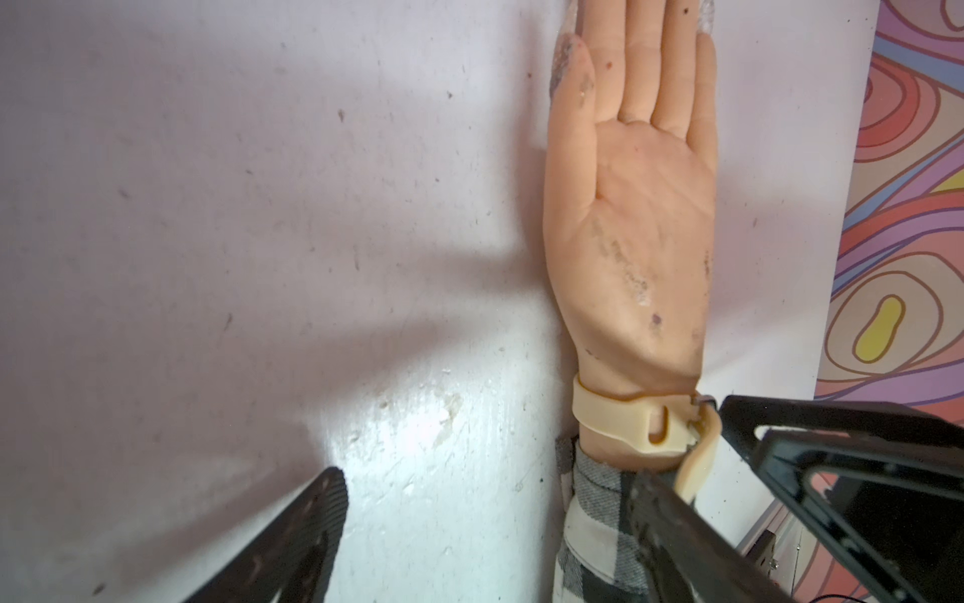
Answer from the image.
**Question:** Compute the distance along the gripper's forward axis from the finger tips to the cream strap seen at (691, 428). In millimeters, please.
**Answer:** Estimated 34 millimeters.

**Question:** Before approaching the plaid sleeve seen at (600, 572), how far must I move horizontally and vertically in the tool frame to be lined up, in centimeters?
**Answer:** It's 5.0 centimeters to the right and 7.1 centimeters down in the gripper's frame.

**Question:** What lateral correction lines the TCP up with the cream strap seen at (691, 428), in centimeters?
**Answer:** Just about 8.3 centimeters to the right.

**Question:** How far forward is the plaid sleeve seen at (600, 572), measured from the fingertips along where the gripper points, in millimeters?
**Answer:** 14 millimeters along the approach axis.

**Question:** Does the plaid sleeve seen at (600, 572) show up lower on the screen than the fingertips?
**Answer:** Yes.

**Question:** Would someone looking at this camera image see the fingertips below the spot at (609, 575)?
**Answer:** No.

